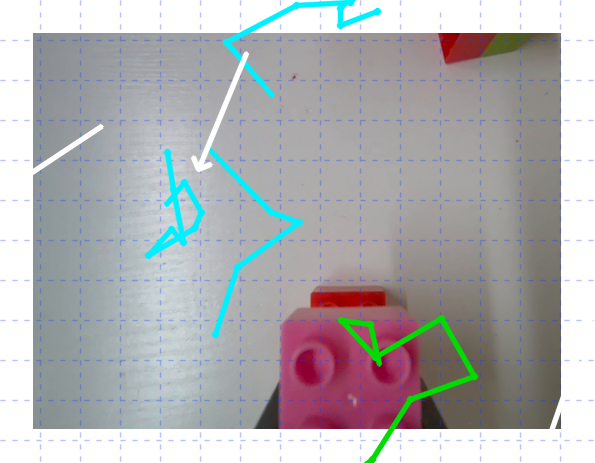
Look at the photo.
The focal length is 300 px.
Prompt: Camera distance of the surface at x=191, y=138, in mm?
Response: 152

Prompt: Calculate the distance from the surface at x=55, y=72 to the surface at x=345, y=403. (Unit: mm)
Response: 185

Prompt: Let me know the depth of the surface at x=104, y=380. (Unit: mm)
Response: 150

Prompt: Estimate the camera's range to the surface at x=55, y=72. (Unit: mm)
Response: 161

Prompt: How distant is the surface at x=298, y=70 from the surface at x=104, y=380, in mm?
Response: 158

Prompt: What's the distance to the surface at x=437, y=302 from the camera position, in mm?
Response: 134

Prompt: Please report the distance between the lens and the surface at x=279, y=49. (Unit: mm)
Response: 149

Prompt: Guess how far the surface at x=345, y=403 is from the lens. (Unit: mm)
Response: 69

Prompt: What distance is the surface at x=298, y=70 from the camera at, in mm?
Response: 148

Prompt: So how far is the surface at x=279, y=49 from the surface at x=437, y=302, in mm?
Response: 136

